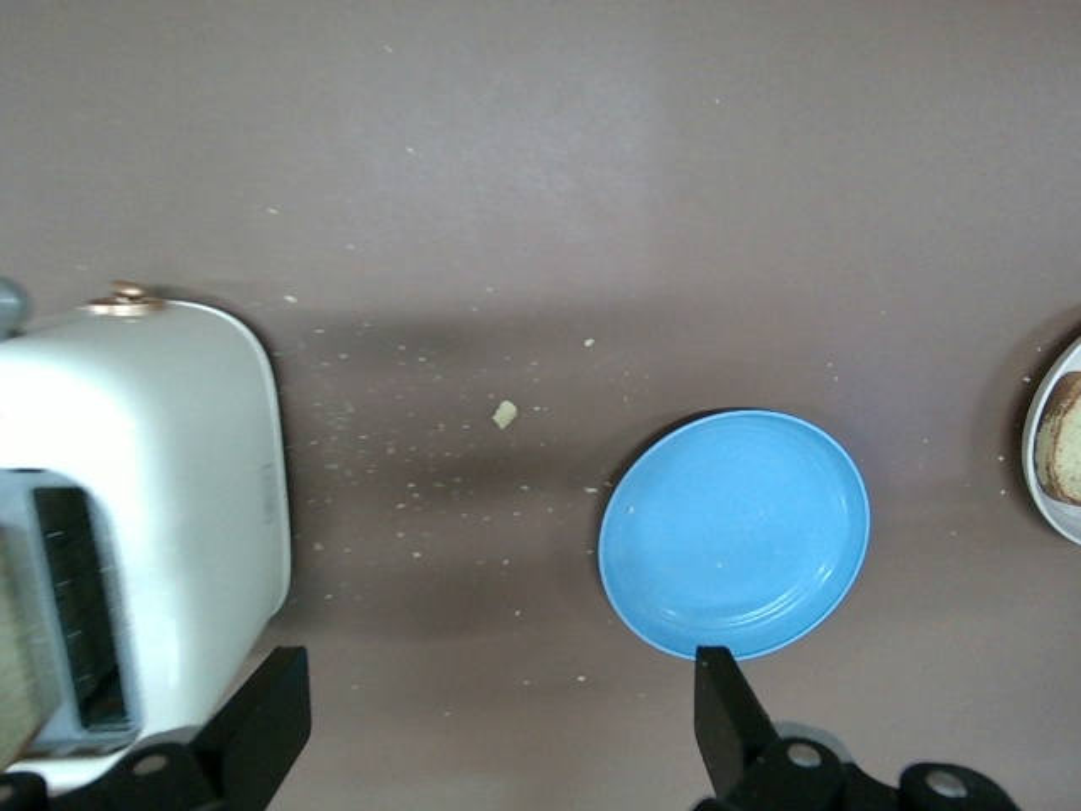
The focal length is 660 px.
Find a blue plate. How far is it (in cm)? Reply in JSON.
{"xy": [737, 524], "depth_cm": 48.0}
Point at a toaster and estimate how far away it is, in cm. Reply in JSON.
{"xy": [144, 506], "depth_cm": 28.5}
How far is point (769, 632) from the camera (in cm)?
49.7
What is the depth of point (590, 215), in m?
0.418
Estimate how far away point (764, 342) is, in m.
0.450
